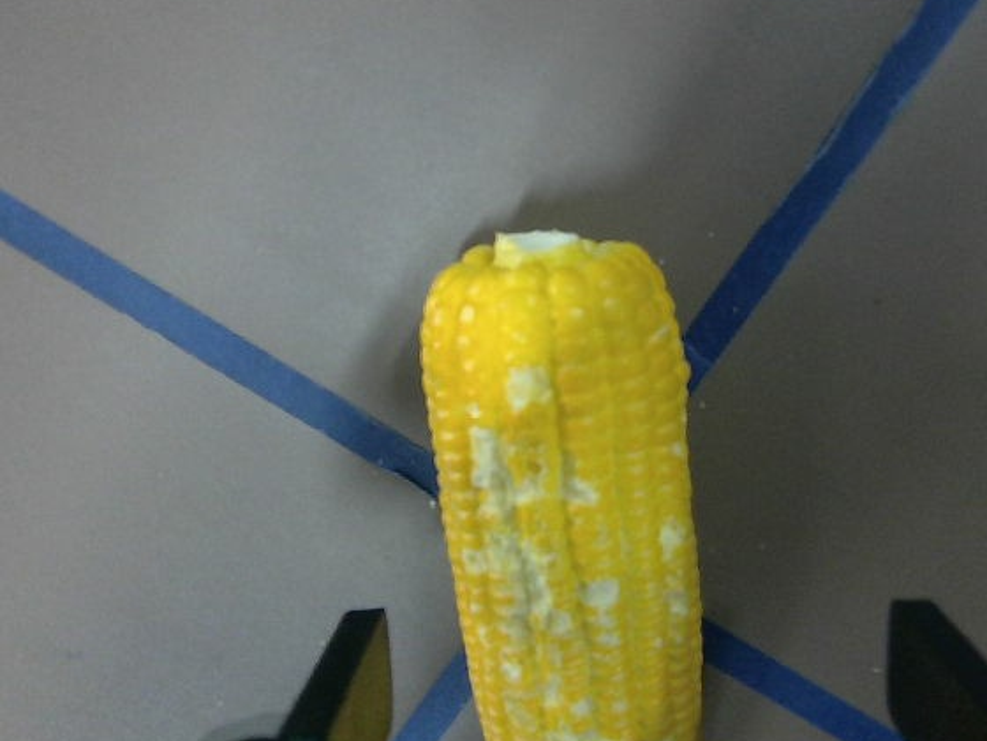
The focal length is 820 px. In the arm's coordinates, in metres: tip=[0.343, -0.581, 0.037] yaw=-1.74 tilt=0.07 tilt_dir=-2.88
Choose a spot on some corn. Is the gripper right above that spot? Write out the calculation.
Corn: at (554, 360)
Going straight down, the gripper lands at: (632, 623)
Offset right in the picture: about -0.013 m
Offset up in the picture: about 0.055 m
Picture right, in the arm's axes = (cos(yaw), sin(yaw)) = (cos(-1.74), sin(-1.74)) = (-0.168, -0.986)
Picture up, in the arm's axes = (-sin(yaw), cos(yaw)) = (0.986, -0.168)
Move = offset right * picture right + offset up * picture up = -0.013 * (-0.168, -0.986) + 0.055 * (0.986, -0.168) = (0.056, 0.004) m
Target = tip + move = (0.343, -0.581) + (0.056, 0.004) = (0.399, -0.577) m
Length of the move = sqrt(0.056^2 + 0.004^2) = 0.056 m
Lined up (within 0.02 m)? 0.056 >= 0.02, so no
